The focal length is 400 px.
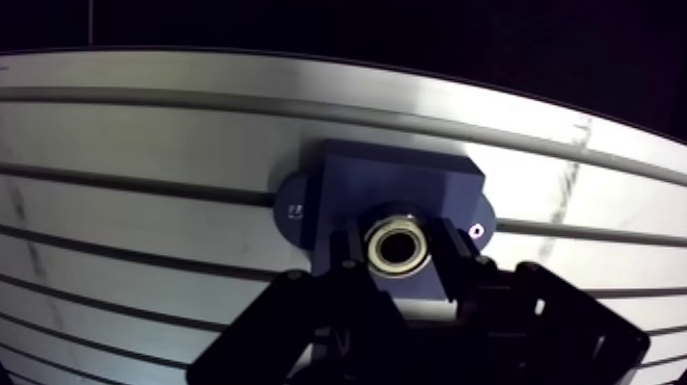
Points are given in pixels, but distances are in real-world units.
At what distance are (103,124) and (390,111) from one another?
0.151 m

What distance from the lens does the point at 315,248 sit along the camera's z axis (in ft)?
0.625

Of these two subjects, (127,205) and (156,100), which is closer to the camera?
(156,100)

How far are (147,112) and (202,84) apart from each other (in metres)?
0.034

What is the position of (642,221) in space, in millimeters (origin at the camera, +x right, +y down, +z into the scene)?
(210, 19, 221)

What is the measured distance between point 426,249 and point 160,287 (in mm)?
166

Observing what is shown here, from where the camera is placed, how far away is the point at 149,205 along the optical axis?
205 mm

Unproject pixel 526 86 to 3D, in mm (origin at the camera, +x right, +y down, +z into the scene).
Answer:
(96, -55, 188)

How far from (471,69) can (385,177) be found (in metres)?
0.072

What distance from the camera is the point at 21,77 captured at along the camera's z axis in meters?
0.167

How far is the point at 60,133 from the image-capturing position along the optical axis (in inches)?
7.23

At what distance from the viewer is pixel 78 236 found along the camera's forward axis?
8.37 inches

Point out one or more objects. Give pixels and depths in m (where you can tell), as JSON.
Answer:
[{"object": "small steel ring bearing", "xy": [397, 247]}, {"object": "blue housing", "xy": [410, 183], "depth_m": 0.177}]

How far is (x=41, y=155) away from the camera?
188mm

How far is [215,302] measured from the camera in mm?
236

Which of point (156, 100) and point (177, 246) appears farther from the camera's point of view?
point (177, 246)

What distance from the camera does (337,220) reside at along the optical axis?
18.3 centimetres

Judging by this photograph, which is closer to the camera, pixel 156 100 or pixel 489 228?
pixel 156 100
